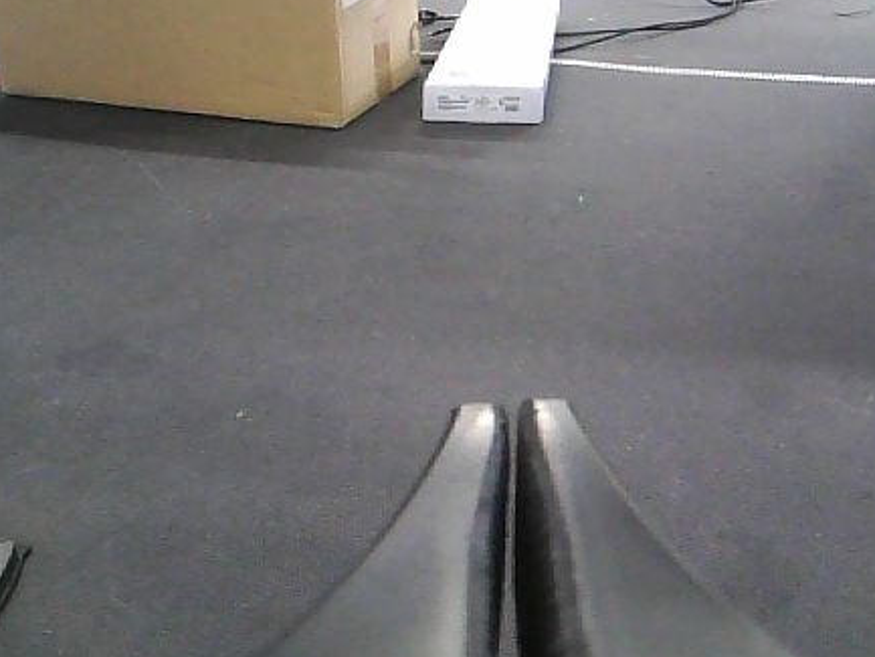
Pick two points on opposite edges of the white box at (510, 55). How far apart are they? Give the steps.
Actual size ≈ 13.7 cm
Edges: (439, 55), (550, 55)
Size in the image = 550 - 439 = 111 px
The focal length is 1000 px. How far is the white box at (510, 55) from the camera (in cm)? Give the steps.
Distance = focal length × actual size / size in the image = 1000 × 13.7 / 111 = 123.4 cm
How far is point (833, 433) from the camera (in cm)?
61.0
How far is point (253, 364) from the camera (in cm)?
68.0
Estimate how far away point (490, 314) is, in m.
0.75
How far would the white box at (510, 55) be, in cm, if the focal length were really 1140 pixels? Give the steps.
Distance = focal length × actual size / size in the image = 1140 × 13.7 / 111 = 140.7 cm
